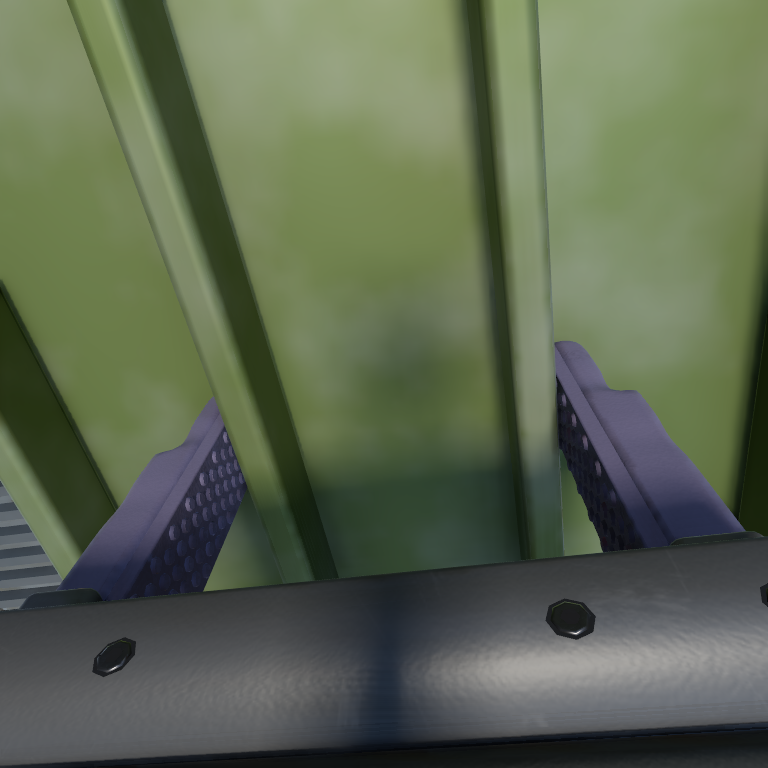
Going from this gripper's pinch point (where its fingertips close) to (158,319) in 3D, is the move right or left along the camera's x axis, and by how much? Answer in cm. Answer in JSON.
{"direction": "left", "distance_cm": 6.3}

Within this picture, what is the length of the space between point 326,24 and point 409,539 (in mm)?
142

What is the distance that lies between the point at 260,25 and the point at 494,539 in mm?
152

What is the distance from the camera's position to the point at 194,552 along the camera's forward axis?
113 mm

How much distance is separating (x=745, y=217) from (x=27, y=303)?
0.18 m

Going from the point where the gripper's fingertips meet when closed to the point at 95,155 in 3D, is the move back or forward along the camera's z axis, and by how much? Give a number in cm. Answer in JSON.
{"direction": "back", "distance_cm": 2.6}

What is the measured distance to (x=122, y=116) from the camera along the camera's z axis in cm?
10.1

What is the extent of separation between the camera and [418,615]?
0.06 metres

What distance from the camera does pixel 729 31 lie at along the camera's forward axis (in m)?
0.11

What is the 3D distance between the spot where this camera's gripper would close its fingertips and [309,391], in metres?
0.02

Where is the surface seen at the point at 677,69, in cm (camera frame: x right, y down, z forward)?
(6.1, -6.6, 11.4)

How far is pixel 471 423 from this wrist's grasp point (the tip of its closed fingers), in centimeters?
2.3

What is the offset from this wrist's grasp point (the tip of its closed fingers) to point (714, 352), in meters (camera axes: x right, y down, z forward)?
(0.083, -0.012, -0.011)

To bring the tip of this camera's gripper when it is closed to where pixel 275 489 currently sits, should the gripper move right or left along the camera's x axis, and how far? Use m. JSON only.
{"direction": "left", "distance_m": 0.031}

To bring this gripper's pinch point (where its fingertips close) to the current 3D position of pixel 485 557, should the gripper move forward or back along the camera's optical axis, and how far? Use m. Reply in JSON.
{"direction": "forward", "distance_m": 0.026}

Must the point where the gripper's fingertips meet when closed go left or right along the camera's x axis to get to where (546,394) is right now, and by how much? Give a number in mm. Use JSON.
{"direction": "right", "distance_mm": 34}

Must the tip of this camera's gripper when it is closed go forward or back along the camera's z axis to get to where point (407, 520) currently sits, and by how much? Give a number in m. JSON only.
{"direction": "forward", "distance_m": 0.020}

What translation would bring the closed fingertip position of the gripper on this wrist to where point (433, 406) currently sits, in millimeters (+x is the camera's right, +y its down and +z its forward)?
(11, 2, 1)

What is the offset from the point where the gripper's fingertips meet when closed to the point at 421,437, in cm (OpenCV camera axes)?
(0.8, 1.2, 0.6)

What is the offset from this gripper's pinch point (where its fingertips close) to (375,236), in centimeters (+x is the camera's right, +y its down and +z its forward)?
(-0.5, -4.0, -2.0)
